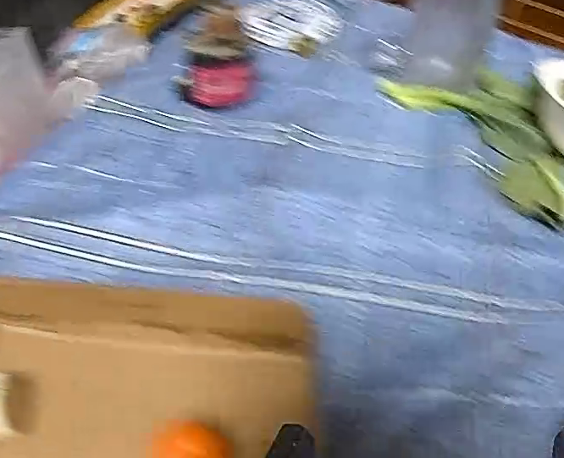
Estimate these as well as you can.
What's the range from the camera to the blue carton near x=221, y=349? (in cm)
I don't see the blue carton anywhere in the frame.
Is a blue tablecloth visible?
yes
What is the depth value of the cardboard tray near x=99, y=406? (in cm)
24.8 centimetres from the camera.
